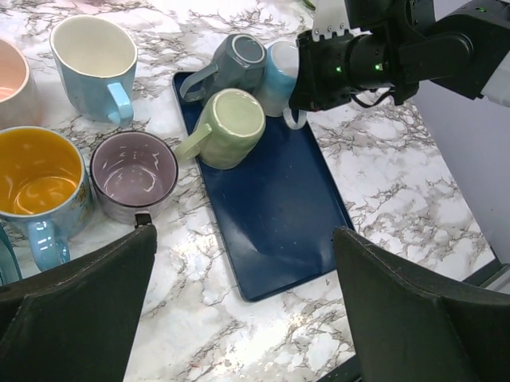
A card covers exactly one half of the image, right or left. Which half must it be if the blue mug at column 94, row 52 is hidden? left
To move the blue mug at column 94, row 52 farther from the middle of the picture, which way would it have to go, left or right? left
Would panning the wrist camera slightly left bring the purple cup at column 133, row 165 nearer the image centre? yes
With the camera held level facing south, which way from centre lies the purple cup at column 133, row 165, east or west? east
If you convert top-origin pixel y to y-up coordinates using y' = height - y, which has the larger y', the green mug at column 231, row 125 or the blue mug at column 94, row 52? the blue mug
